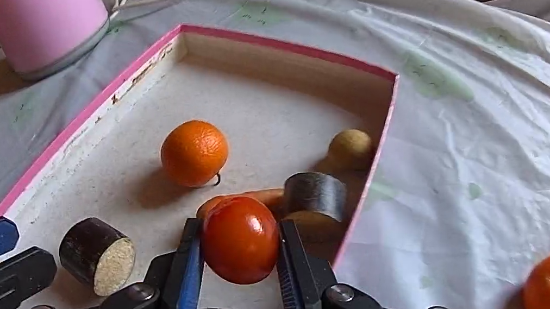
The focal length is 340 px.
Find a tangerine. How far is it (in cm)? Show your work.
Location: (193, 155)
Edges: (165, 173), (222, 133)
Apparent span = sqrt((222 - 165)**2 + (173 - 133)**2) = 70 px
True span ~ 3.9 cm
Depth = focal length * true span / apparent span = 340 * 3.9 / 70 = 18.9 cm
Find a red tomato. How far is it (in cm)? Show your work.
Location: (239, 235)
Edges: (200, 240), (278, 240)
Apparent span = 278 - 200 = 78 px
True span ~ 2.6 cm
Depth = focal length * true span / apparent span = 340 * 2.6 / 78 = 11.3 cm
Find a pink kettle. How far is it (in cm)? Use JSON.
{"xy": [39, 0], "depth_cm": 29.0}
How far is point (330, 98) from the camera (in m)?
0.23
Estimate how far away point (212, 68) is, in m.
0.27
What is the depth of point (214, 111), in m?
0.24
